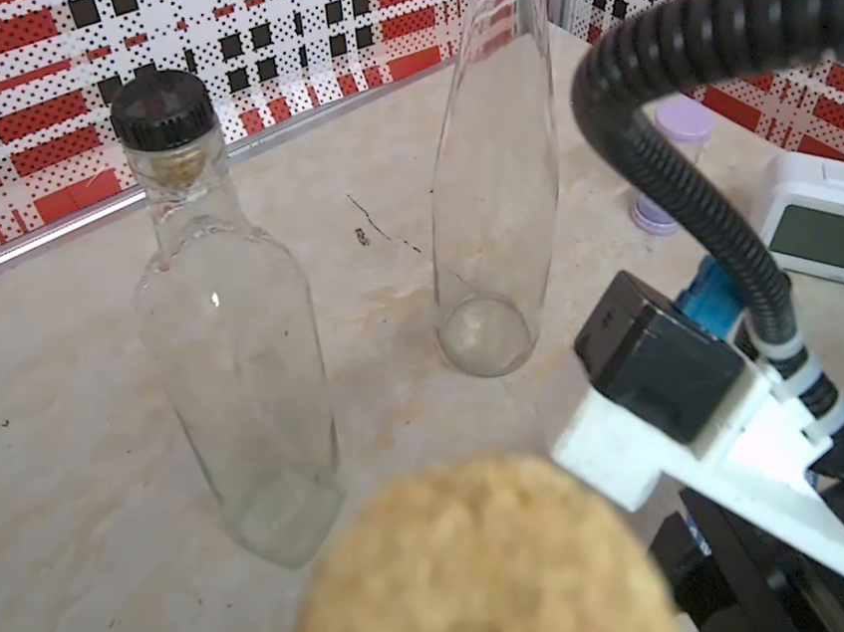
is the black cap thinner than 0.07 metres across
Reply YES or NO.
=> YES
Estimate the distance from the camera to the black cap. Round it.
=> approx. 0.20 metres
